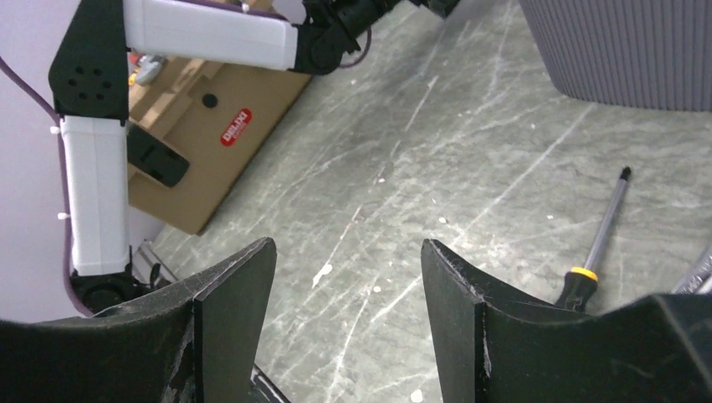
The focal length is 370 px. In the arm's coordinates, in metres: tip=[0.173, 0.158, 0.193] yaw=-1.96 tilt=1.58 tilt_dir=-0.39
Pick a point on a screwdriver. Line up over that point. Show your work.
Screwdriver: pixel (579, 279)
Spot straight below the gripper: (499, 362)
Error right in the image ~ 0.071 m
Error up in the image ~ 0.038 m
Image right, in the arm's axes = (cos(yaw), sin(yaw)) = (cos(-1.96), sin(-1.96)) = (-0.379, -0.925)
Image up, in the arm's axes = (-sin(yaw), cos(yaw)) = (0.925, -0.379)
Move = error right * image right + error up * image up = 0.071 * (-0.379, -0.925) + 0.038 * (0.925, -0.379) = (0.008, -0.080) m
Goal = tip + move = (0.173, 0.158) + (0.008, -0.080) = (0.181, 0.078) m
Distance to move = sqrt(0.008**2 + (-0.080)**2) = 0.080 m
Already lined up (within 0.02 m)? 0.080 >= 0.02, so no
